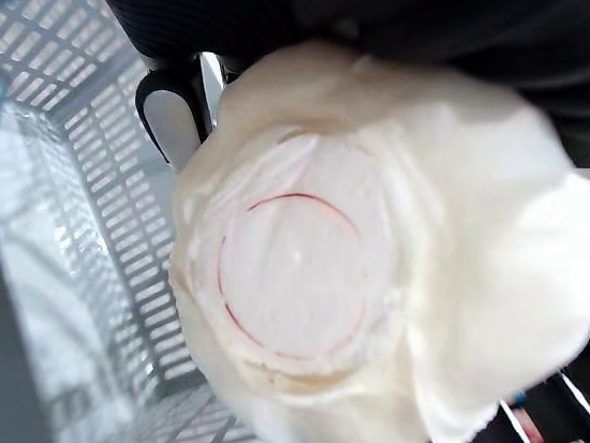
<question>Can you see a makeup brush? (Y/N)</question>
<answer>N</answer>
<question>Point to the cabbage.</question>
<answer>(364,259)</answer>
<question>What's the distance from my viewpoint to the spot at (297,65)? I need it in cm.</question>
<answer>Roughly 6.7 cm from the viewpoint.</answer>
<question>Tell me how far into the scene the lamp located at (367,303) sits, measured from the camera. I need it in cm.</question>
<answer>The camera can't see the lamp from here.</answer>
